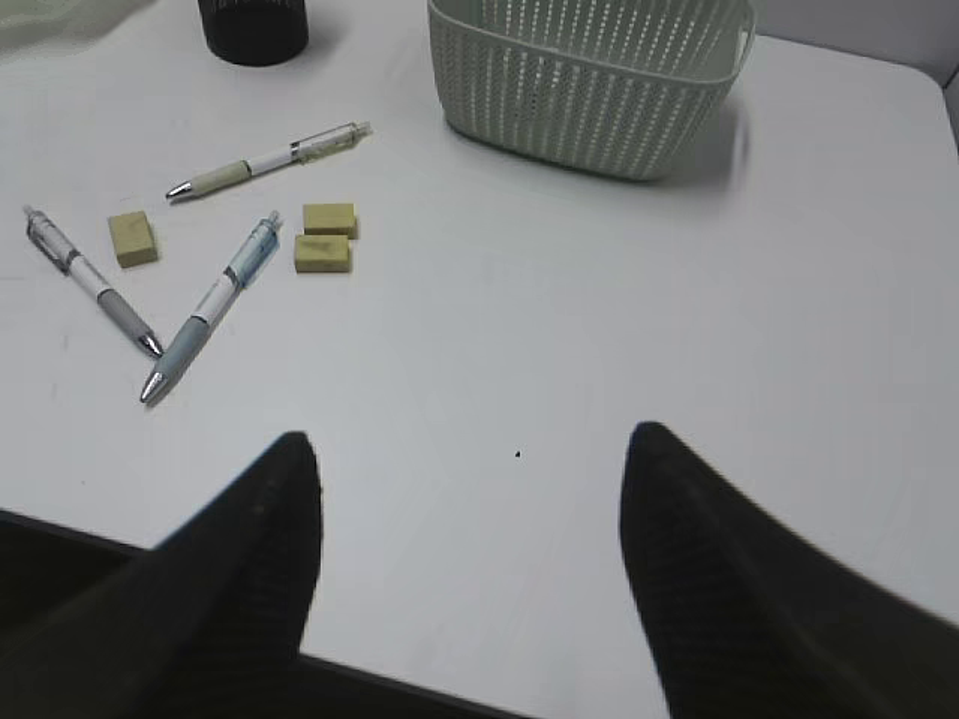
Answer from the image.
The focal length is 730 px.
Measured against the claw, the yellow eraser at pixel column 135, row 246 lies left.
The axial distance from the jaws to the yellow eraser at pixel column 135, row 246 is 0.310m.
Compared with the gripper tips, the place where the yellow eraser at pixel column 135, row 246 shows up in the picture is higher.
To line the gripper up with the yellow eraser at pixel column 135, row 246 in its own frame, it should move 0.188m to the left and 0.057m down.
